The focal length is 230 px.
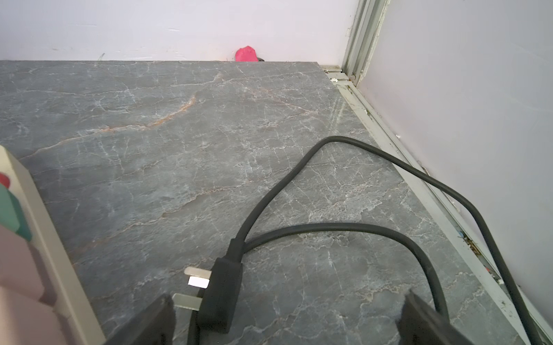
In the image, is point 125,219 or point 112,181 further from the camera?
point 112,181

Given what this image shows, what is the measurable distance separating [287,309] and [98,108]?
294mm

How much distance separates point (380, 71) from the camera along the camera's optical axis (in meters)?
0.406

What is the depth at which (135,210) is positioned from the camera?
0.656 feet

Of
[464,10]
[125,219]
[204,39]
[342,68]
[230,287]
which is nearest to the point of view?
[230,287]

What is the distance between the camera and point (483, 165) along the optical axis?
0.829 feet

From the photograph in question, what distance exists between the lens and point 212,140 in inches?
10.49

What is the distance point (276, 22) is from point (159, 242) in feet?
1.136

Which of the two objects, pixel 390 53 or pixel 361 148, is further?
pixel 390 53

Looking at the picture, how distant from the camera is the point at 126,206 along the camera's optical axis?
202mm

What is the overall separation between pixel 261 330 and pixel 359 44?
1.465 feet

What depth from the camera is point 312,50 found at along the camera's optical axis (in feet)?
1.370

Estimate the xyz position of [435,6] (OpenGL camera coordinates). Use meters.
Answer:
(0.213, 0.208, -0.306)

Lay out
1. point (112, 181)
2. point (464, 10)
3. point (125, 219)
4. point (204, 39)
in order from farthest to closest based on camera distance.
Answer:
point (204, 39), point (464, 10), point (112, 181), point (125, 219)

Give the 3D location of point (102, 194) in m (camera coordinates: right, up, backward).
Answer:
(-0.150, -0.018, -0.207)

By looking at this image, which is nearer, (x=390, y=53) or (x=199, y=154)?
(x=199, y=154)

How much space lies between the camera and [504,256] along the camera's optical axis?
23.1 centimetres

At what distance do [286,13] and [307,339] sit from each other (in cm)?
40.1

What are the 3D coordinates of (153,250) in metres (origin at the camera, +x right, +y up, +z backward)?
(-0.093, -0.056, -0.179)

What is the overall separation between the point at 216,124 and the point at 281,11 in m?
0.213

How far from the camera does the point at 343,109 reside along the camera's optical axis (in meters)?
0.340

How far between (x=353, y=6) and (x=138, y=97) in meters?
0.355

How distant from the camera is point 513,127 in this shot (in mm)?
227
